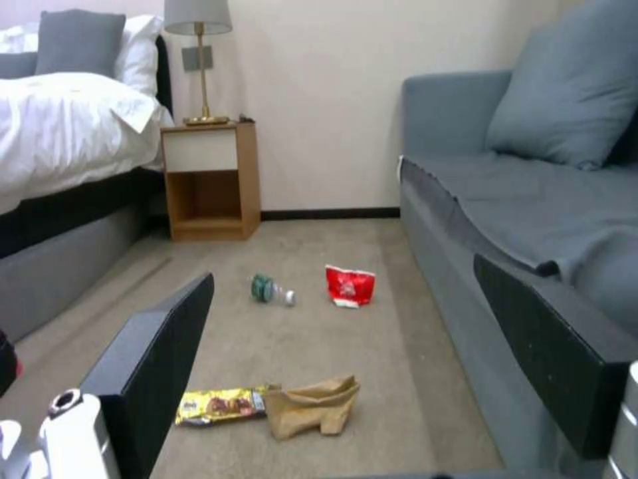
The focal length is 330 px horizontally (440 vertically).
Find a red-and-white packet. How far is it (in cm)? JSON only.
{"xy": [350, 285], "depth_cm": 105.2}
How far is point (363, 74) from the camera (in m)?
1.769
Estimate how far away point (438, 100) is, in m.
1.597
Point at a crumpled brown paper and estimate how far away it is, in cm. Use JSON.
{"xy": [312, 409], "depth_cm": 63.2}
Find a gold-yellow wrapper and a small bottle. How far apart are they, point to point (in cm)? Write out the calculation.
Gold-yellow wrapper: pixel (218, 405), depth ≈ 67.6 cm
Small bottle: pixel (272, 291), depth ≈ 108.3 cm
Offset across the image ≈ 13.5 cm
Depth offset = 108.3 − 67.6 = 40.7 cm
Straight-line distance = √(offset across the image² + depth offset²) = √(13.5² + 40.7²) = 42.9 cm
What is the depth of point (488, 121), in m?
1.569
